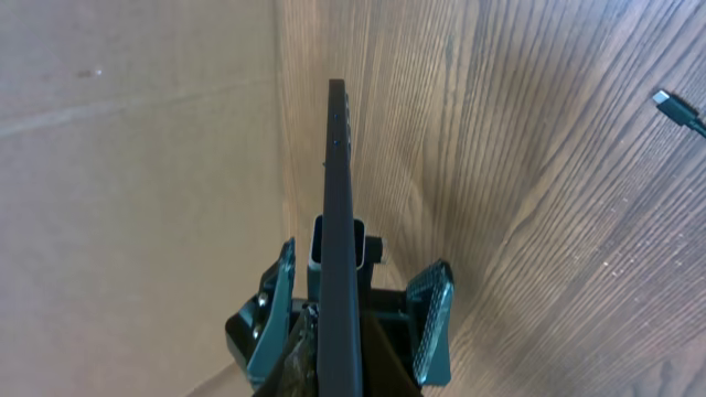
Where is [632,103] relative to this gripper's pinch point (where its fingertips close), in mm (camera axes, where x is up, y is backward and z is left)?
(103, -160, -204)

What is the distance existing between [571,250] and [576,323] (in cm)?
8.5

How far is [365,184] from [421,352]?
0.992 ft

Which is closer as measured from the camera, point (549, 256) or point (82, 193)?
point (549, 256)

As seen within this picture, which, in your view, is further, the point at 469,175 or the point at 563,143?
the point at 469,175

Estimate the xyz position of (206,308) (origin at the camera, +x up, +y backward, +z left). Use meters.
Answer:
(-0.208, -0.669, 0.268)

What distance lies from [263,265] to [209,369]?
0.280 meters

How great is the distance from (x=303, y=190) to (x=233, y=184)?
0.113 metres

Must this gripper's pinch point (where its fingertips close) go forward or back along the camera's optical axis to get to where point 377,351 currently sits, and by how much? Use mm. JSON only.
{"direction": "back", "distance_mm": 26}

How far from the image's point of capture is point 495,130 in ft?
1.092

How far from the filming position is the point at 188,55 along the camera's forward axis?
1.372 ft

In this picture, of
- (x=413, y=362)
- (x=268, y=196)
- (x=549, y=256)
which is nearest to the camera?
(x=413, y=362)

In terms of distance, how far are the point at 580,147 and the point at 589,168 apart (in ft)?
0.063

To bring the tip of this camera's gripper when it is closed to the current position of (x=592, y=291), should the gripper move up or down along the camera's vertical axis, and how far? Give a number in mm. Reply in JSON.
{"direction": "down", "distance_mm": 54}

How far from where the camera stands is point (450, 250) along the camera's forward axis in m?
0.435

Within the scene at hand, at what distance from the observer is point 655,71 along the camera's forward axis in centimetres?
24.0

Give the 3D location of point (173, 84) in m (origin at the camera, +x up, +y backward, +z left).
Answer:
(0.135, -0.423, 0.209)

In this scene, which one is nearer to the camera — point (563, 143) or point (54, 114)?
point (563, 143)

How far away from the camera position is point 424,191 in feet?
1.390

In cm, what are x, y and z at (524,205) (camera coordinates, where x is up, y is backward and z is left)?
(-0.8, -34.4, -16.9)

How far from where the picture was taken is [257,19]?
1.499 ft

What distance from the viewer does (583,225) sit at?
1.033 feet

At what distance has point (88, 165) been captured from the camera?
401 millimetres

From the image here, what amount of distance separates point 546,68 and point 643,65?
2.41 inches

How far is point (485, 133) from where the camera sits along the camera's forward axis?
0.341m

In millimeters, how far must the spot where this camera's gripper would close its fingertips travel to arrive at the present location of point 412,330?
148

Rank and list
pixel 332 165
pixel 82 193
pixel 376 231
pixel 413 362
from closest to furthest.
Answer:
1. pixel 332 165
2. pixel 413 362
3. pixel 82 193
4. pixel 376 231
